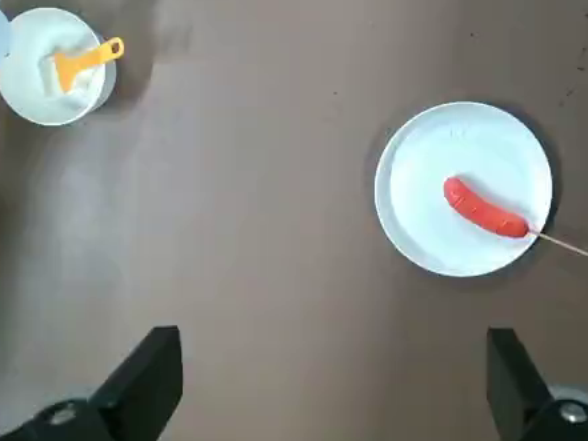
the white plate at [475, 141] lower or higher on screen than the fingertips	Higher.
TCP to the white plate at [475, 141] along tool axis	39.3 centimeters.
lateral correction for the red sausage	Right: 14.8 centimeters.
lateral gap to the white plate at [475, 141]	Right: 12.2 centimeters.
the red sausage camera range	52.3 centimeters.
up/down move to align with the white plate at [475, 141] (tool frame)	Up: 1.9 centimeters.
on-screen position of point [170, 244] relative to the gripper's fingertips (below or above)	Above.
